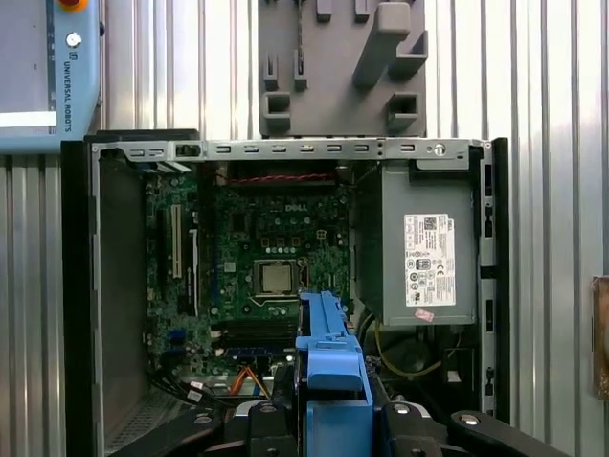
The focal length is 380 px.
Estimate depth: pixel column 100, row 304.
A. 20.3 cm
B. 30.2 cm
B
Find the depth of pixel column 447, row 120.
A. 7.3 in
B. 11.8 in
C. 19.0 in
C
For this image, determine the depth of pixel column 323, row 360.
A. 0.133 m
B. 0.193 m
A
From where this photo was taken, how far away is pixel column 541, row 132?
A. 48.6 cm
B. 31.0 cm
A
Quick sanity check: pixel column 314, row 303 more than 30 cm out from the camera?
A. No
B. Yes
A
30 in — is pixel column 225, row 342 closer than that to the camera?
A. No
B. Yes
B
